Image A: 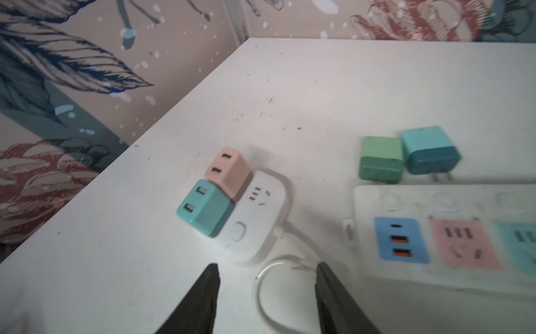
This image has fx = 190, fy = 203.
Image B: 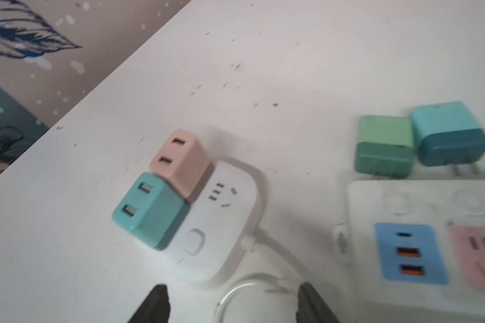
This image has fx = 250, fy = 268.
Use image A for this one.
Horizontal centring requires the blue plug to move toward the left.
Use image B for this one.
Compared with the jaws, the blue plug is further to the right in the image.
